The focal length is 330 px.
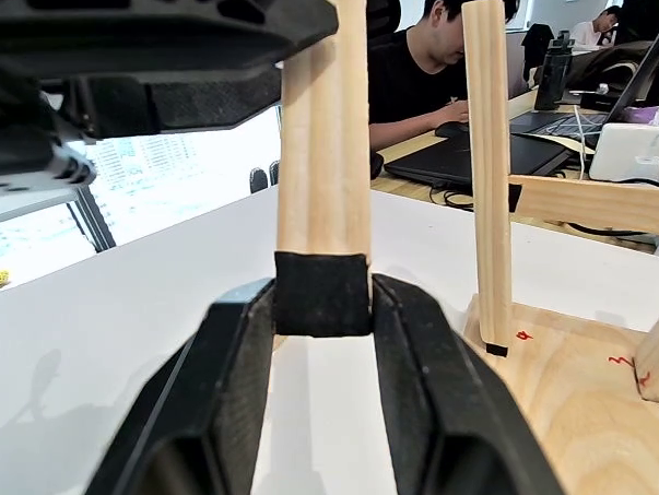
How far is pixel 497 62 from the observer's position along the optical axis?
18.8cm

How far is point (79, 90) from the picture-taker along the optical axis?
0.336ft

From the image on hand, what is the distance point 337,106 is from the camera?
0.339ft

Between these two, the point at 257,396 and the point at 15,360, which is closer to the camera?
the point at 257,396

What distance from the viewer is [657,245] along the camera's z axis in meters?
0.387

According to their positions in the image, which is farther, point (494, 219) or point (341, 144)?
point (494, 219)

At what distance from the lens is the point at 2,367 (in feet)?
0.941

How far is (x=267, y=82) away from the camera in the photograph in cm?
12.5

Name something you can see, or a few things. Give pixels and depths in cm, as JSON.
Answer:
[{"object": "slotted wooden seat board", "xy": [569, 419], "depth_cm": 19.2}]

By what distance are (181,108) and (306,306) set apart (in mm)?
83

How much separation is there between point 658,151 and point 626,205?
1.263 feet

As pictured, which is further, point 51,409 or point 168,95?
point 51,409

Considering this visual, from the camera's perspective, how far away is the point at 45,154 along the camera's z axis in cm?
7.7

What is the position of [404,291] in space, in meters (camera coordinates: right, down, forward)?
(0.019, 0.011, 0.086)

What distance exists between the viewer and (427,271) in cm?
36.9

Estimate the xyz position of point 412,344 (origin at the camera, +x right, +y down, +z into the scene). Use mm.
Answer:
(17, 19, 66)

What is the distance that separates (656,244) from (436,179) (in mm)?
305
